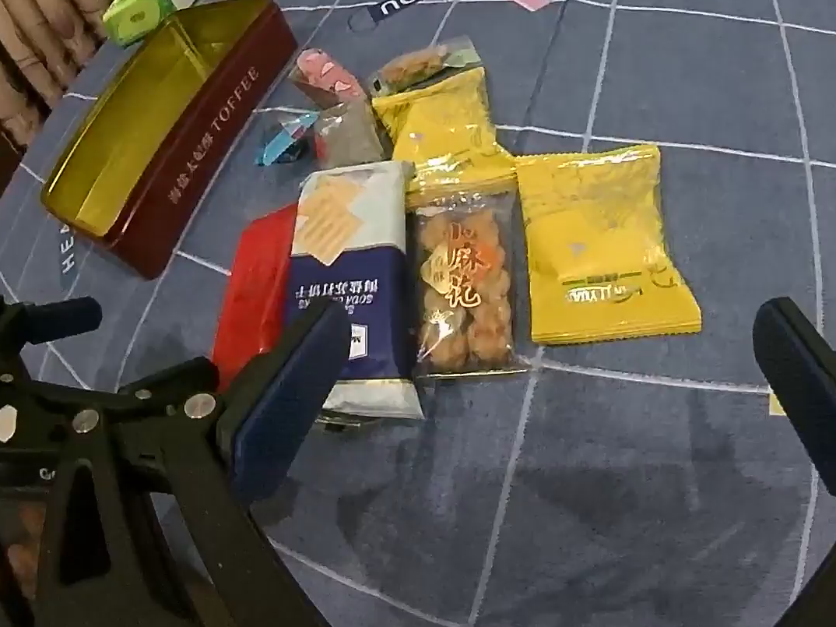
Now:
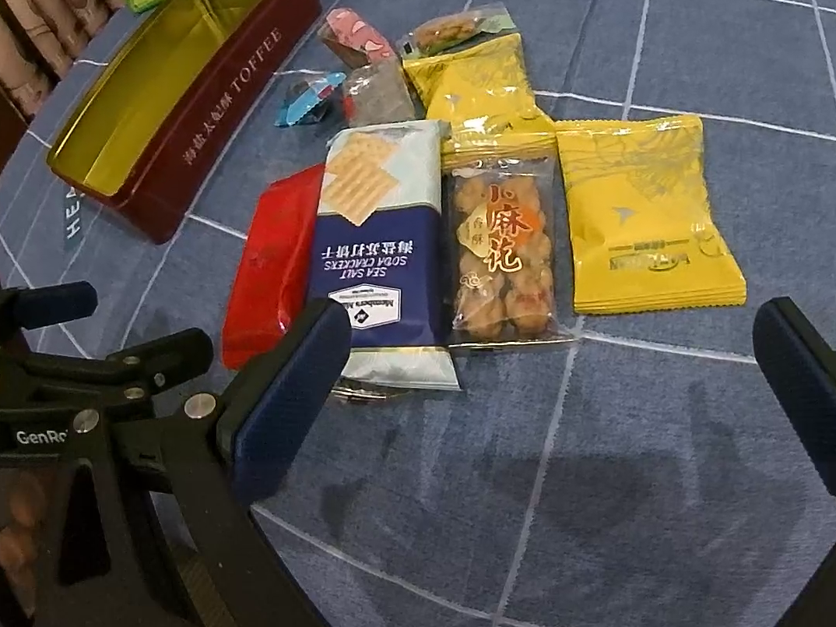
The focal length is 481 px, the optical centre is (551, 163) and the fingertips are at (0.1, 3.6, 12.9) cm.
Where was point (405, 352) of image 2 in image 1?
[373, 384]
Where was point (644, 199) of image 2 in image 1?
[597, 233]
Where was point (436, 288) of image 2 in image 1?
[400, 324]
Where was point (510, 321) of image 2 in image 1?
[472, 353]
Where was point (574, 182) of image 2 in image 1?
[531, 218]
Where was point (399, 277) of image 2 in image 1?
[366, 314]
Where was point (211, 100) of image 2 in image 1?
[193, 139]
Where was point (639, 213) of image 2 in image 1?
[593, 247]
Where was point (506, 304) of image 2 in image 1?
[467, 337]
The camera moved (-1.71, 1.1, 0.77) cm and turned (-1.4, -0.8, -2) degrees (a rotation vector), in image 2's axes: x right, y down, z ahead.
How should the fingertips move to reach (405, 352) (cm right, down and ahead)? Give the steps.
Same point in image 1: (373, 384)
Lens distortion: too large to triangulate
Depth by eye: about 15.4 cm
Right of the camera: about -5.1 cm
Down from the camera: about 6.6 cm
From the fingertips = (right, down, depth) - fingertips = (-5.1, 6.6, 15.4) - (0.1, 3.6, 12.9) = (-5.2, 3.0, 2.5) cm
Between the fingers? no
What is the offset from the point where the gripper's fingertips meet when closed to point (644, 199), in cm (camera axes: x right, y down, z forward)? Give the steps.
Same point in image 1: (597, 233)
Lens distortion: small
Corrected for the turn = (597, 233) rotated by (1.4, 0.8, 2) degrees = (601, 223)
Shift in x = 601 - 644 = -43 px
Pixels from centre = 601 - 551 = 50 px
Depth = (focal length * move right - pixels from centre * move ahead) / shift = (481 * (-1.71) - 50 * 0.77) / (-43) = (-822.51 - 38.5) / (-43) = -861.01 / (-43) = 20.0 cm
Right of the camera = (x - centre x) * depth / focal length = (644 - 551) * 20.0 / 481 = 3.9 cm
Down from the camera = (y - centre y) * depth / focal length = (199 - 163) * 20.0 / 481 = 1.5 cm
From the fingertips = (right, down, depth) - fingertips = (3.9, 1.5, 20.0) - (0.1, 3.6, 12.9) = (3.8, -2.1, 7.1) cm
Between the fingers? no
